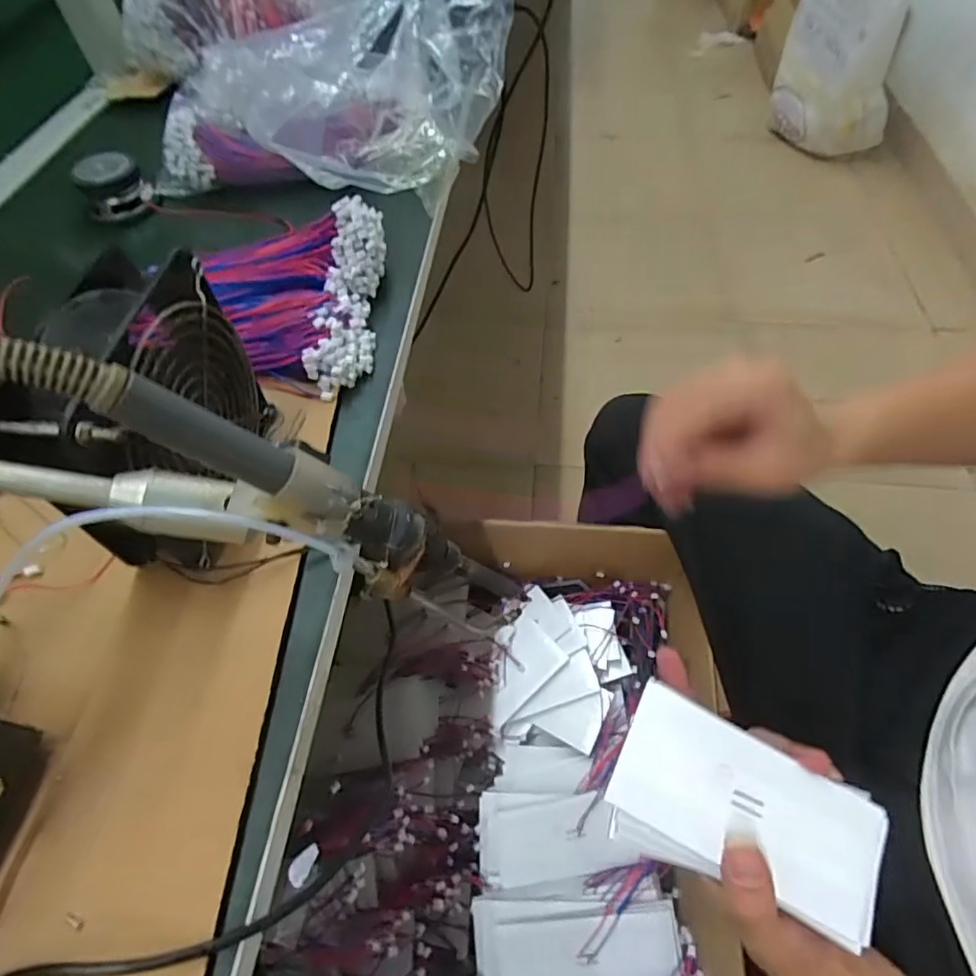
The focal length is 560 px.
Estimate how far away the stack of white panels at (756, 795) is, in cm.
29.8
